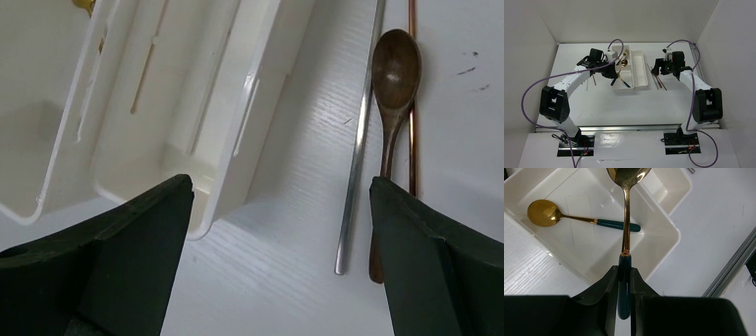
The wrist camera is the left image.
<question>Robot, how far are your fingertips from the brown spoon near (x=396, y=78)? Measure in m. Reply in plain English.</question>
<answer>The separation between the fingertips and the brown spoon near (x=396, y=78) measures 0.122 meters.</answer>
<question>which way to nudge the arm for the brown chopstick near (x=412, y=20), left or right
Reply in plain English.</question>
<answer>From the hand's current position, the brown chopstick near (x=412, y=20) is to the right.</answer>
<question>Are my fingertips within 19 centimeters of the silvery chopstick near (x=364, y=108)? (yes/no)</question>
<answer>yes</answer>
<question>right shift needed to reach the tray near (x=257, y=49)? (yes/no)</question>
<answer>no</answer>
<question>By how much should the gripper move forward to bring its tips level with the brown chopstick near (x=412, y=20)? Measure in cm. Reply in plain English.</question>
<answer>The axial distance from the jaws to the brown chopstick near (x=412, y=20) is 13.6 centimeters.</answer>
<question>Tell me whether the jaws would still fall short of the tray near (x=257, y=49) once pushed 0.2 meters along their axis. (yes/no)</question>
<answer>no</answer>
